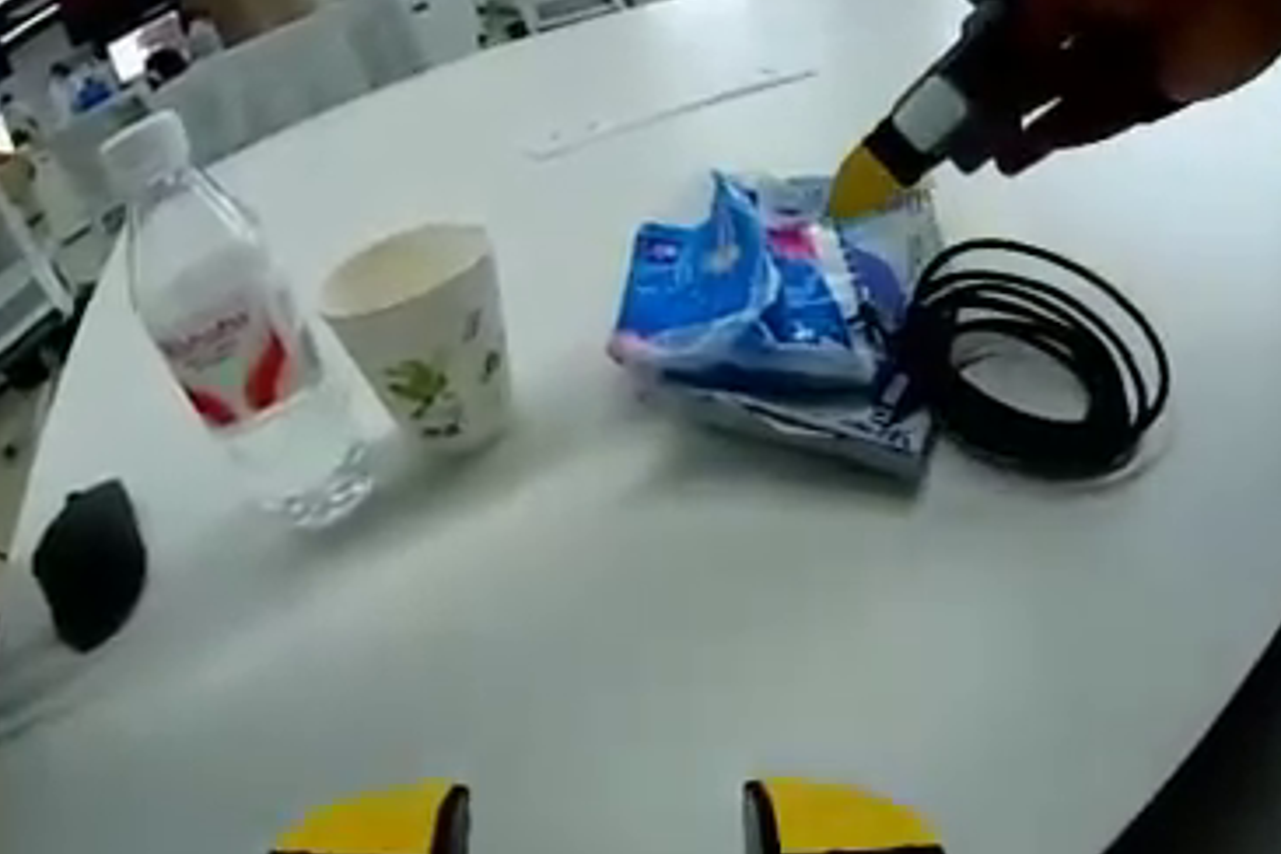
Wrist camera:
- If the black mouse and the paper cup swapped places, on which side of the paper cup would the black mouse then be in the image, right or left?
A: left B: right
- B
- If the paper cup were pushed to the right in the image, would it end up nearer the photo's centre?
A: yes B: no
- A
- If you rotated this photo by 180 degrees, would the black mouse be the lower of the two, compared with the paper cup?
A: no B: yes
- A
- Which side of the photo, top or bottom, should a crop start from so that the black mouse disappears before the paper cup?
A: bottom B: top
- A
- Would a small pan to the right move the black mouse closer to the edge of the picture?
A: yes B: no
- A
